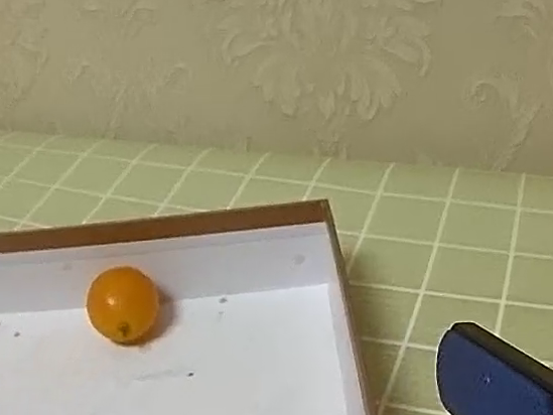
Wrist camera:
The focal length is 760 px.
**In the image, going from the shallow white cardboard box at (x=242, y=394) to the stray orange fruit at (x=124, y=303), is the direction up or down?**
up

**In comparison with the shallow white cardboard box at (x=242, y=394), is the stray orange fruit at (x=124, y=303) positioned left or right in the photo?**
left

**Is the stray orange fruit at (x=124, y=303) narrow enough to fit between fingers that open to 1.7 centimeters?**
No.

